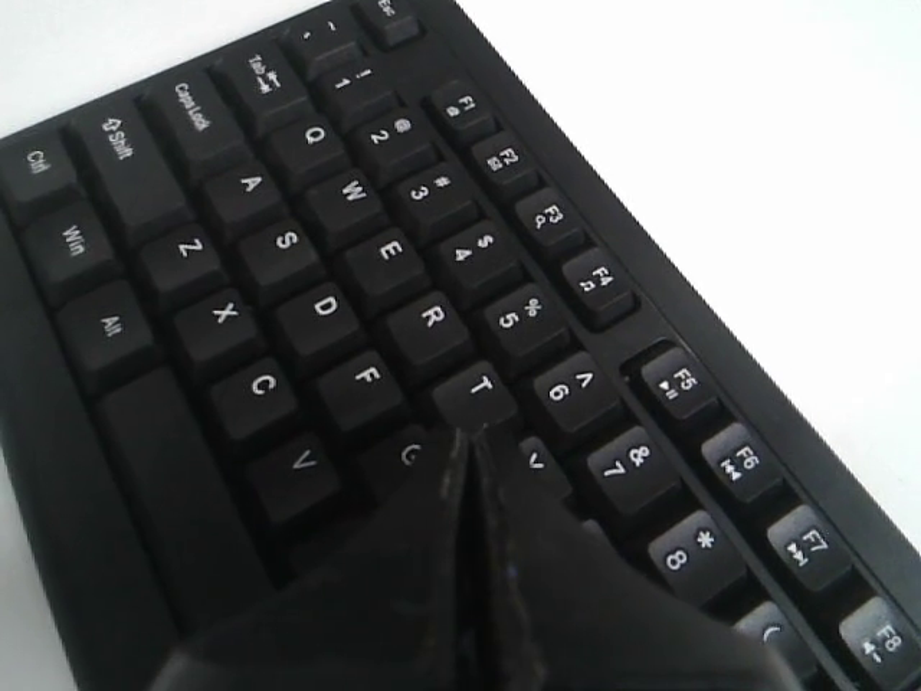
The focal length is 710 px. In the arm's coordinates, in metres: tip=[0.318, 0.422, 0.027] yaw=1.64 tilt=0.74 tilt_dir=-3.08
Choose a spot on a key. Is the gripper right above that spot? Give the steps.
Key: at (72, 258)
Spot straight below the gripper: (464, 526)
Error right in the picture ≈ -0.087 m
Error up in the picture ≈ 0.056 m
Picture right, in the arm's axes = (cos(yaw), sin(yaw)) = (cos(1.64), sin(1.64)) = (-0.069, 0.998)
Picture up, in the arm's axes = (-sin(yaw), cos(yaw)) = (-0.998, -0.069)
Move = error right × picture right + error up × picture up = -0.087 × (-0.069, 0.998) + 0.056 × (-0.998, -0.069) = (-0.050, -0.091) m
Target = tip + move = (0.318, 0.422) + (-0.050, -0.091) = (0.268, 0.331) m
Length of the move = √((-0.050)² + (-0.091)²) = 0.104 m
Lined up (within 0.02 m)? 0.104 ≥ 0.02, so no
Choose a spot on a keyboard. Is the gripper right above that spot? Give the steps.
Keyboard: at (321, 244)
Spot straight below the gripper: (464, 526)
Error right in the picture ≈ -0.033 m
Error up in the picture ≈ 0.061 m
Picture right, in the arm's axes = (cos(yaw), sin(yaw)) = (cos(1.64), sin(1.64)) = (-0.069, 0.998)
Picture up, in the arm's axes = (-sin(yaw), cos(yaw)) = (-0.998, -0.069)
Move = error right × picture right + error up × picture up = -0.033 × (-0.069, 0.998) + 0.061 × (-0.998, -0.069) = (-0.059, -0.037) m
Target = tip + move = (0.318, 0.422) + (-0.059, -0.037) = (0.259, 0.385) m
Length of the move = √((-0.059)² + (-0.037)²) = 0.070 m
Lined up (within 0.02 m)? 0.070 ≥ 0.02, so no
